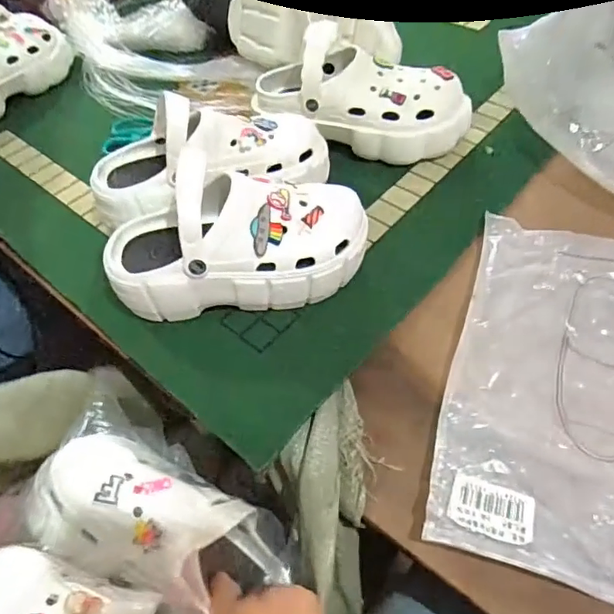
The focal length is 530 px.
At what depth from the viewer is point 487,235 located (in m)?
0.57

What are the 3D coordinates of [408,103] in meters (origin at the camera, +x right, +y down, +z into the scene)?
(0.118, -0.236, 0.616)

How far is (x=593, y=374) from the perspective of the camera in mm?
481

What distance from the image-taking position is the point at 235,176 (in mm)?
480

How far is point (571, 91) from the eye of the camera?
0.62m

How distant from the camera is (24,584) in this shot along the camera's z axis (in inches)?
14.29

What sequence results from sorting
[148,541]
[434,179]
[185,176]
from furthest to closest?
[434,179]
[185,176]
[148,541]

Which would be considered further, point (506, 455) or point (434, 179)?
point (434, 179)

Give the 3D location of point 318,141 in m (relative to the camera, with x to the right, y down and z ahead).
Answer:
(0.012, -0.183, 0.585)

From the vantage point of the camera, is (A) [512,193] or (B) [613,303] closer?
(B) [613,303]

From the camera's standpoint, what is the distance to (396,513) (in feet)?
1.43

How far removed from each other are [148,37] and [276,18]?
244mm

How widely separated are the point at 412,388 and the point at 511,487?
119mm

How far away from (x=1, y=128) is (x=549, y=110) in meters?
0.71

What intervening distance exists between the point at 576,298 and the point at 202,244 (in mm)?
363

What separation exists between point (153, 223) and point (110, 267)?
6.3 cm

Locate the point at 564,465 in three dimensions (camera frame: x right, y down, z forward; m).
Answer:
(0.209, 0.129, 0.431)

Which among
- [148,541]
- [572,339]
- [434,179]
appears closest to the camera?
[148,541]

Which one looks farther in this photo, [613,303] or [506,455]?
[613,303]

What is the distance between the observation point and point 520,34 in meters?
0.62

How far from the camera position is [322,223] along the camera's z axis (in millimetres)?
499

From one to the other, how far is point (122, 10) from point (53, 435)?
2.445 feet

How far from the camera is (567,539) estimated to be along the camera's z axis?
39.7 cm
